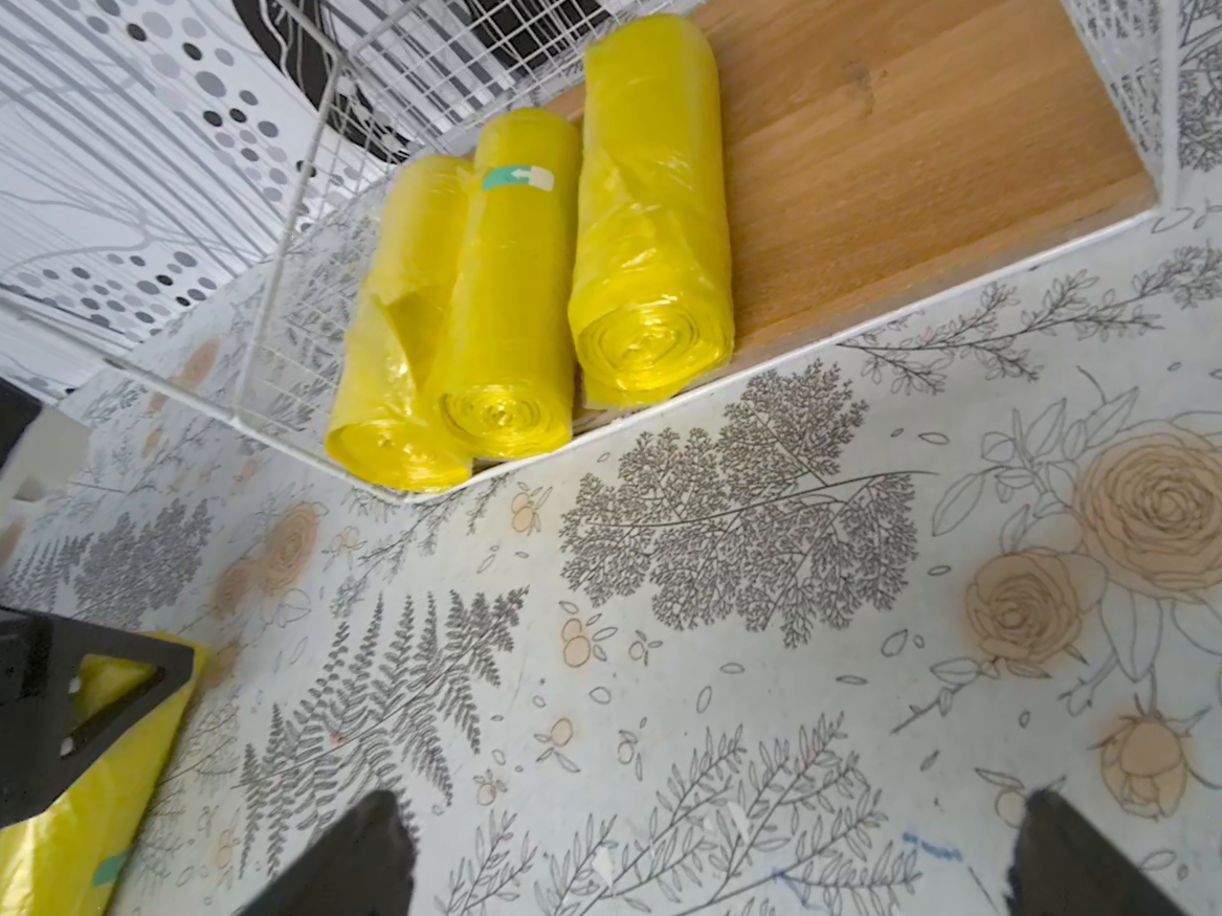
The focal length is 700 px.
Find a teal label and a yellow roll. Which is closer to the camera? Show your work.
Teal label: pixel (506, 177), depth ≈ 27.7 cm
Yellow roll: pixel (652, 268), depth ≈ 21.6 cm
Compare the depths: 21.6 < 27.7
Closer: yellow roll
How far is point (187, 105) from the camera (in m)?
0.455
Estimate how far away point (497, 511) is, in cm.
28.8
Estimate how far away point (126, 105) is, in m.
0.451
